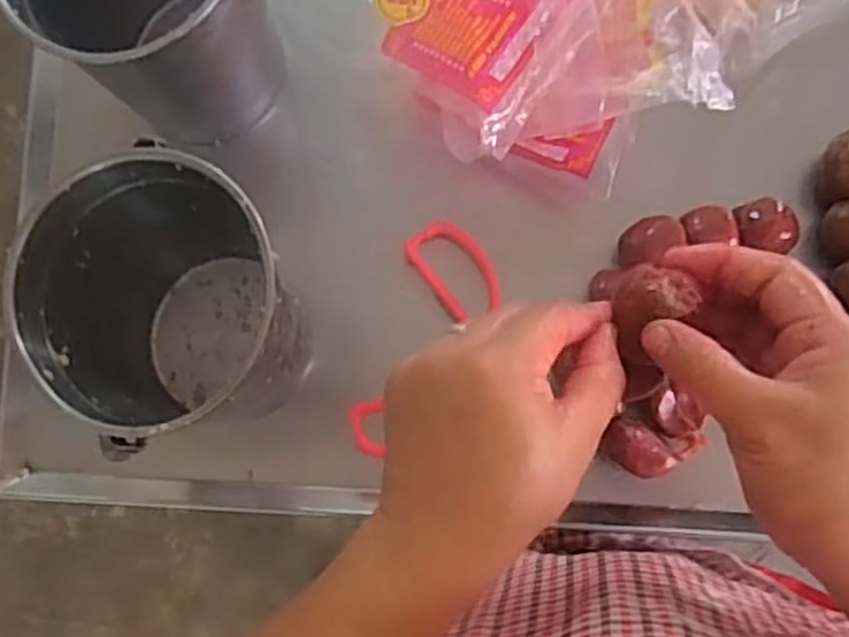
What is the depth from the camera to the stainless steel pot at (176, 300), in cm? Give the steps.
Opposite edges: (135, 146), (253, 418)
Actual size parallel to the image plane ≈ 16.5 cm
Apparent size = sqrt((253 - 135)^2 + (418 - 146)^2) = 296 px
Focal length ≈ 790 px
Depth = focal length * actual size / apparent size = 790 * 16.5 / 296 = 44.0 cm
